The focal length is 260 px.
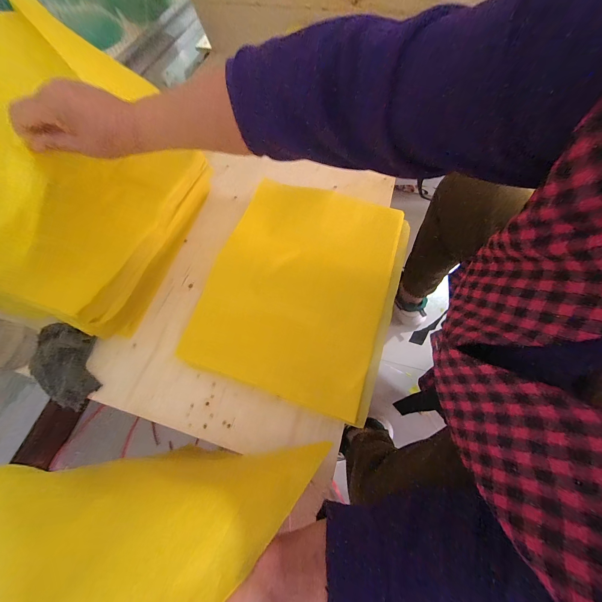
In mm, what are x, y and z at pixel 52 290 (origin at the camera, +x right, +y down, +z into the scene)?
(-325, -14, 345)

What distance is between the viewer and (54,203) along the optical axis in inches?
14.00

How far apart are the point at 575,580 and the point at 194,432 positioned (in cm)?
38.2

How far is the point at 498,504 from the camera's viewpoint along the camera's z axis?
19.2 cm

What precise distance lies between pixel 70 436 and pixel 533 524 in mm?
965

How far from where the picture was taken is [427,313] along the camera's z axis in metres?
0.79

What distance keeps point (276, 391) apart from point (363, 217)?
0.33 metres

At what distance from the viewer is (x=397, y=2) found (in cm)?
60.2

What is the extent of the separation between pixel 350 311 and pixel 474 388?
0.22 metres

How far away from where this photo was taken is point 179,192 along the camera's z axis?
470 millimetres

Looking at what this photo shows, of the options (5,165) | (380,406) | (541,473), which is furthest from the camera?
(380,406)

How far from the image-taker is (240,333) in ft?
1.27

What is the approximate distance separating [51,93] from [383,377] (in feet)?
2.76

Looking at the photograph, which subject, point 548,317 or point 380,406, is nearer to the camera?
point 548,317

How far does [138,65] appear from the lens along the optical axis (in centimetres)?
71.2

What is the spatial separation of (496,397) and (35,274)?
52.0cm

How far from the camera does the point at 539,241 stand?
0.19m

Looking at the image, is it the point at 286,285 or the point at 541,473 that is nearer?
the point at 541,473

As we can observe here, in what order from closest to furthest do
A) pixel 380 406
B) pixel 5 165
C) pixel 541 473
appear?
pixel 541 473
pixel 5 165
pixel 380 406

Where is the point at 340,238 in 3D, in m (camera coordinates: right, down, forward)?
(0.068, -0.106, 0.451)

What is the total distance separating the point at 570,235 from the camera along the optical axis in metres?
0.17

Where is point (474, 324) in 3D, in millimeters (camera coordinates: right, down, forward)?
(162, 22, 248)

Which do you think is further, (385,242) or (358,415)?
(385,242)
